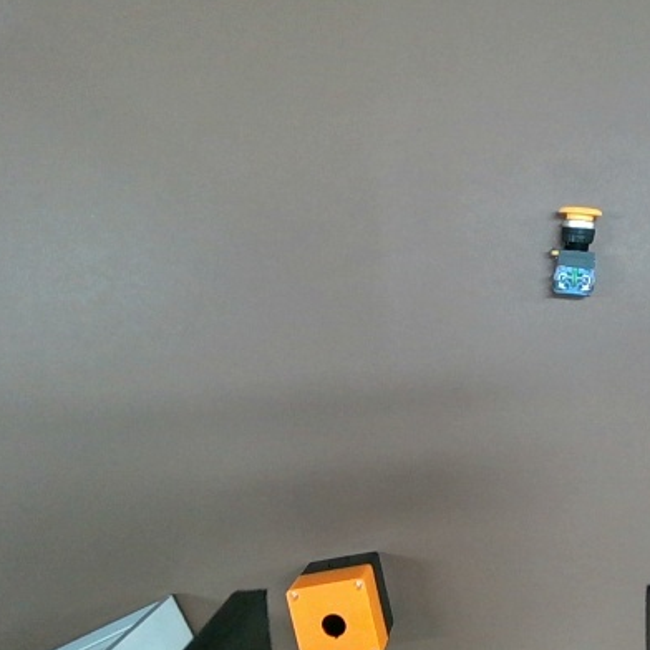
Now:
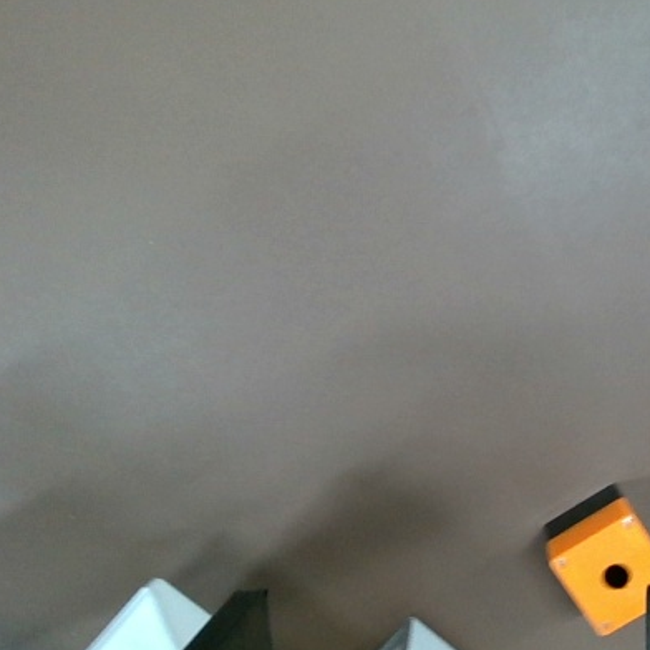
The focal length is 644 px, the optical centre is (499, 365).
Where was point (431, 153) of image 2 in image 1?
[333, 237]
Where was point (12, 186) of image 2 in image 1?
[4, 128]
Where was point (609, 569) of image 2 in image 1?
[330, 617]
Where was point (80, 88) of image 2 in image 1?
[89, 81]
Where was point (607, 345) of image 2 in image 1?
[411, 438]
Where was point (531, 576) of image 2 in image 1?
[281, 600]
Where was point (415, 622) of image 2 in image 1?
[170, 600]
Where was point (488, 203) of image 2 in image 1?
[361, 291]
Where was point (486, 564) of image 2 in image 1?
[249, 575]
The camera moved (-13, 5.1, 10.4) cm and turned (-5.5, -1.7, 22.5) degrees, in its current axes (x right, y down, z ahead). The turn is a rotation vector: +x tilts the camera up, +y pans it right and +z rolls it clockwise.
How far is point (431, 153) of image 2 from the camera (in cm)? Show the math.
In image 1: (333, 237)
Lens distortion: small
With the camera's turn undone = (333, 237) rotated by (5.5, 1.7, -22.5) degrees = (301, 245)
Disparity in x = 301 - 431 = -130 px
Pixels from centre = 301 - 499 = -198 px
Depth = (focal length · move right - pixels from centre · move ahead) / disparity = (644 · (-13) - (-198) · 10.4) / (-130) = (-8372 - (-2059.2)) / (-130) = -6312.8 / (-130) = 48.6 cm
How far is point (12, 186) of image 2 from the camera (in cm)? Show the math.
In image 1: (4, 128)
Lens distortion: too large to triangulate
Estimated depth ≈ 48.3 cm
